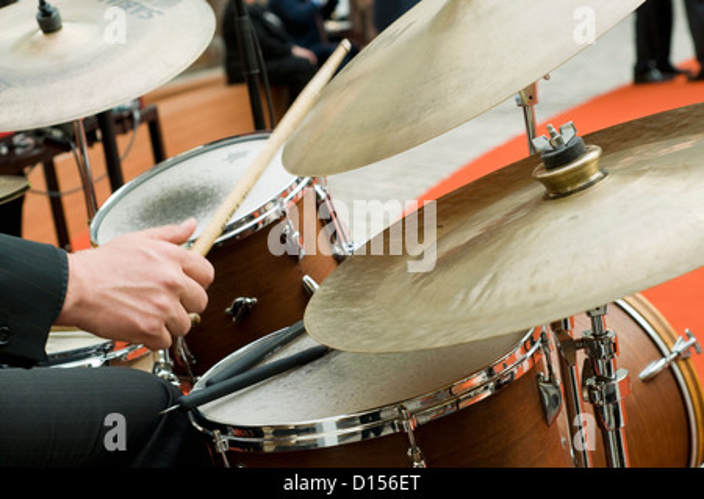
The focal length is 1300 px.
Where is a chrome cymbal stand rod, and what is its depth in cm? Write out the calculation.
Pixel: (606, 387)
Opposite edges: (595, 308), (618, 466)
Span in pixels = √((618 − 595)² + (466 − 308)²) = 160 px
Real span ≈ 16.4 cm
Depth = focal length × real span / span in pixels = 1300 × 16.4 / 160 = 133.2 cm
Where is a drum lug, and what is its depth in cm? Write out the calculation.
Pixel: (549, 385)
Opposite edges: (543, 329), (551, 424)
Span in pixels = √((551 − 543)² + (424 − 329)²) = 95 px
Real span ≈ 9.9 cm
Depth = focal length × real span / span in pixels = 1300 × 9.9 / 95 = 135.5 cm
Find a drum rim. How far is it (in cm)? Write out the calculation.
Pixel: (380, 415)
Opposite edges: (199, 430), (540, 358)
Span in pixels = √((540 − 199)² + (430 − 358)²) = 349 px
Real span ≈ 33.9 cm
Depth = focal length × real span / span in pixels = 1300 × 33.9 / 349 = 126.3 cm
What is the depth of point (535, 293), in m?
1.143
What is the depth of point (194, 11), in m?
1.879
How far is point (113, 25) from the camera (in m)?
1.872
